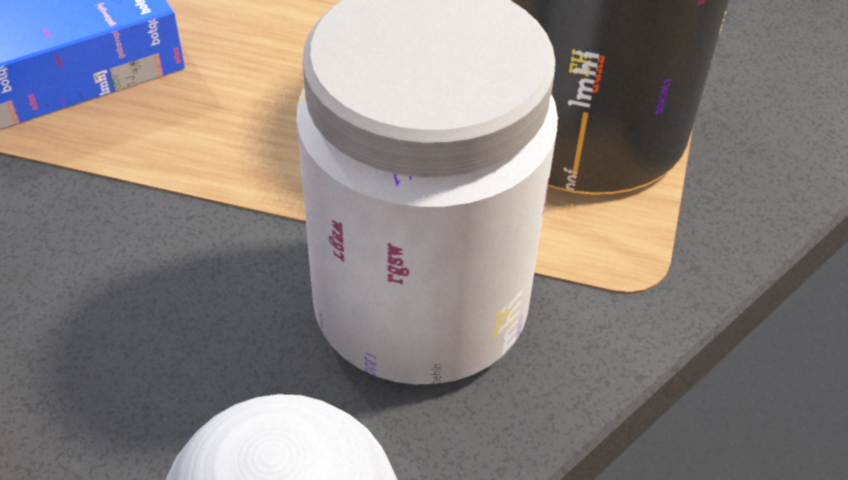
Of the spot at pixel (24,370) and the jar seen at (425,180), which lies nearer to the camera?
The jar seen at (425,180)
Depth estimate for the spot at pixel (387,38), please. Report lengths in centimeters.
25.6 centimeters
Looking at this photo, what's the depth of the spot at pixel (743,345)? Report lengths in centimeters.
137.4 centimeters
